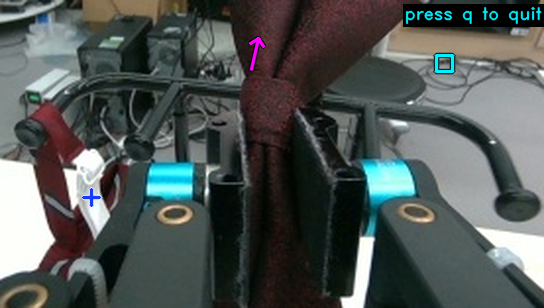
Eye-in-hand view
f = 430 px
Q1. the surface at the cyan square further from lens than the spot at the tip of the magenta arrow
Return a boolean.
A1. True

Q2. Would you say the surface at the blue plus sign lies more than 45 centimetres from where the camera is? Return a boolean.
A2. False

